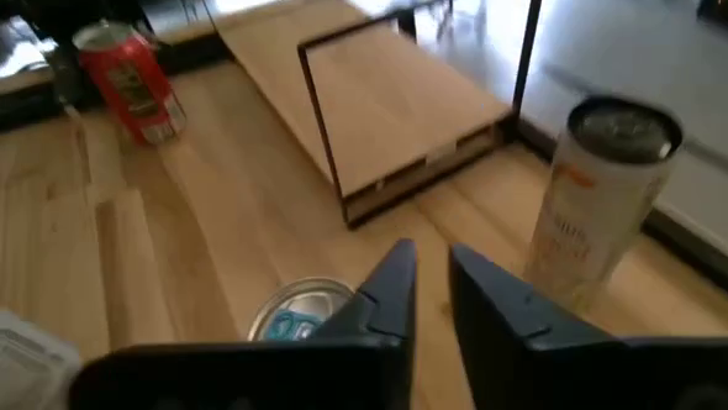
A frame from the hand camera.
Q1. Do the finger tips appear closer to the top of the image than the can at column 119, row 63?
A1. No.

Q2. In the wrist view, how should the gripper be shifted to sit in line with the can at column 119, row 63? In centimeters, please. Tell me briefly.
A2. Shift 29.2cm to the left and 3.4cm up.

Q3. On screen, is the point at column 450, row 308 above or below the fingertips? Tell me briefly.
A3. The point at column 450, row 308 appears below the fingertips in the frame.

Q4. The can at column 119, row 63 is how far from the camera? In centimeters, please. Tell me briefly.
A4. Close to 39.3cm.

